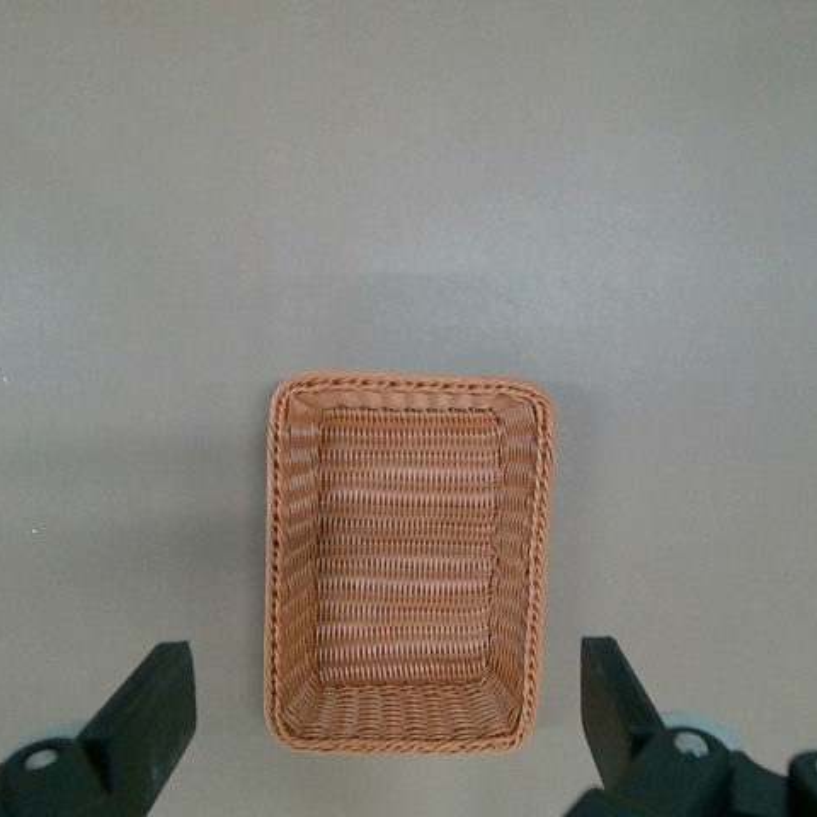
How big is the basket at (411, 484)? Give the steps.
True span ≈ 33.4 cm
Edges: (406, 750), (411, 376)
Apparent span = √((411 - 406)² + (750 - 376)²) = 374 px
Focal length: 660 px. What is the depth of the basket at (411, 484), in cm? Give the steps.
Distance from the camera = focal length × true span / apparent span = 660 × 33.4 / 374 = 58.9 cm
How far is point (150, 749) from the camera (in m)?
0.12
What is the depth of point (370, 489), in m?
0.62
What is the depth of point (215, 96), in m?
0.58
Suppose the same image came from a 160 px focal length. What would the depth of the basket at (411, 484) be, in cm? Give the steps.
Distance from the camera = focal length × true span / apparent span = 160 × 33.4 / 374 = 14.3 cm
